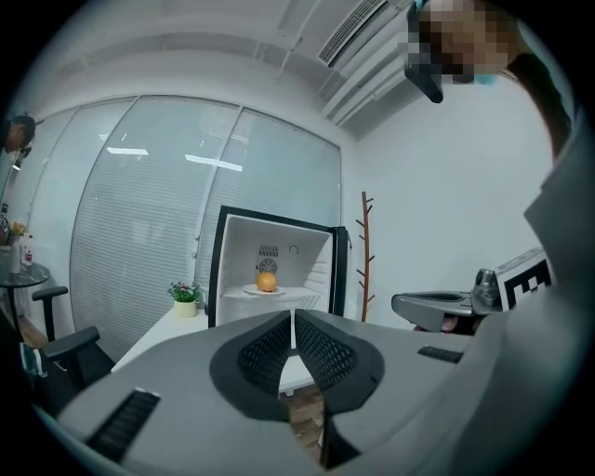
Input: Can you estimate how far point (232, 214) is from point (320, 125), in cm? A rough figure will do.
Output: Approximately 147 centimeters.
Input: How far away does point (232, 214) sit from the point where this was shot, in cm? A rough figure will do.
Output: Looks like 37 centimeters.
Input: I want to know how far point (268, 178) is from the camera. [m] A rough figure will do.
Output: Around 0.95 meters.
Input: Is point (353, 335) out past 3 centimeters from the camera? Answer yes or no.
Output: Yes.
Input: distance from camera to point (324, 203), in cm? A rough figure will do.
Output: Depth: 115 centimeters.
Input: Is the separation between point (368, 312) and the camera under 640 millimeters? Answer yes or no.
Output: No.
